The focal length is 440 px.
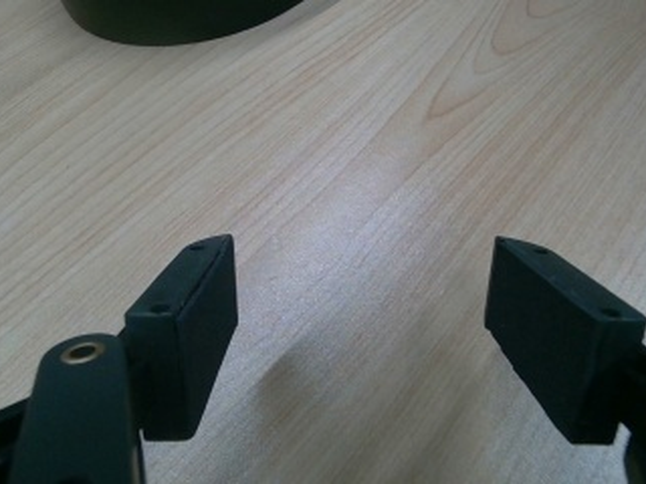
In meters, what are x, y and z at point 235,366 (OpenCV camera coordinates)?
(-0.024, 0.034, 0.119)

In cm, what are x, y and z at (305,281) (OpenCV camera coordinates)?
(-0.5, 1.2, 13.1)

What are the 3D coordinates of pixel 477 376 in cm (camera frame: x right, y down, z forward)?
(4.0, 3.5, 11.3)

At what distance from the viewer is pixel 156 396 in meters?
0.070

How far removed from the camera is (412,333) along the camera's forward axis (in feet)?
0.394

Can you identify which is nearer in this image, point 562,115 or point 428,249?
point 428,249

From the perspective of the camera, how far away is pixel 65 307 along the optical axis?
0.133 m

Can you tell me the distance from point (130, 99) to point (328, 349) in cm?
13.7

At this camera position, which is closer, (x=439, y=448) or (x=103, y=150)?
(x=439, y=448)

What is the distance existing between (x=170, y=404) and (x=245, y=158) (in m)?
0.105

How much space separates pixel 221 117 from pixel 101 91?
5.9 cm

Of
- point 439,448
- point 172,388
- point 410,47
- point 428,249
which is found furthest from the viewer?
point 410,47

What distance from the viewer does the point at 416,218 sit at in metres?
0.139

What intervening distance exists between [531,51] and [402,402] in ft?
0.487

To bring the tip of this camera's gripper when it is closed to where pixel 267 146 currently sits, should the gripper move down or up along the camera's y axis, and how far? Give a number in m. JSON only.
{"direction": "up", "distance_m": 0.043}

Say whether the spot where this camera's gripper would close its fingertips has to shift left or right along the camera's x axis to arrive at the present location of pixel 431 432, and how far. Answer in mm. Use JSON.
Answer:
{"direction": "right", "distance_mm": 17}

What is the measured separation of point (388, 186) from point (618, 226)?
0.070 m

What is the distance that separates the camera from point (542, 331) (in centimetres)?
7.9

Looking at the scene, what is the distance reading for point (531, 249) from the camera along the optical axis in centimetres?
8.9

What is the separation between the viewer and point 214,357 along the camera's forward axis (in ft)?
0.278

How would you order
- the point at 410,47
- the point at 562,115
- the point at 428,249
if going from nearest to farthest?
the point at 428,249 → the point at 562,115 → the point at 410,47

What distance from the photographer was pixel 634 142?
0.147 m

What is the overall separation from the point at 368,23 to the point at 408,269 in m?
0.125

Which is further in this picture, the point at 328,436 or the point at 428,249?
the point at 428,249

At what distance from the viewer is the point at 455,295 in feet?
0.410

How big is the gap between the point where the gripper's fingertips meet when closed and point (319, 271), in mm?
21

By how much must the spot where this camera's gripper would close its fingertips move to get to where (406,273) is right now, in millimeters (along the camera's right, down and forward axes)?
(16, 2, 16)
